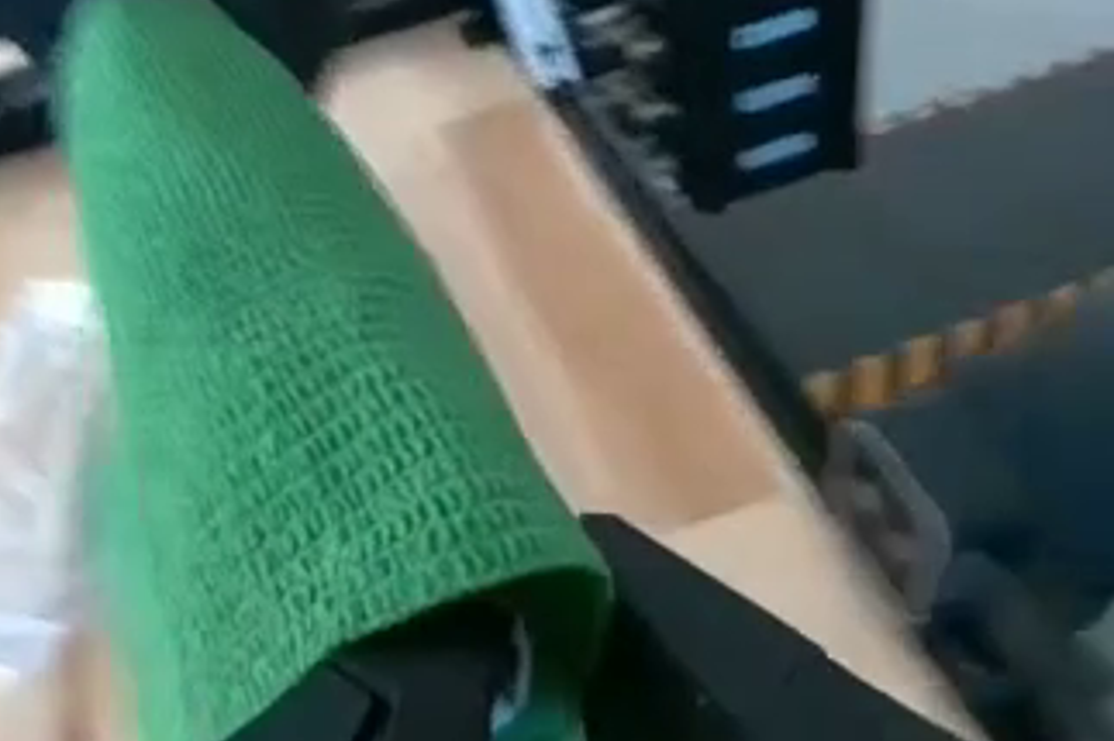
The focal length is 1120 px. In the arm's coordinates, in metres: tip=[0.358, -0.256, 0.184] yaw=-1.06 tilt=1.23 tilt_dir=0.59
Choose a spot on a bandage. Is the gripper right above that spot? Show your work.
Bandage: at (277, 404)
Where the gripper would land: (524, 571)
Offset right in the image ≈ -0.017 m
Offset up in the image ≈ 0.002 m
Image right, in the arm's axes = (cos(yaw), sin(yaw)) = (cos(-1.06), sin(-1.06)) = (0.489, -0.872)
Image up, in the arm's axes = (-sin(yaw), cos(yaw)) = (0.872, 0.489)
Move = offset right · image right + offset up · image up = -0.017 · (0.489, -0.872) + 0.002 · (0.872, 0.489) = (-0.007, 0.016) m
Target = tip + move = (0.358, -0.256) + (-0.007, 0.016) = (0.351, -0.240) m
Distance to move = √((-0.007)² + 0.016²) = 0.017 m
Lined up (within 0.02 m)? 0.017 < 0.02, so yes
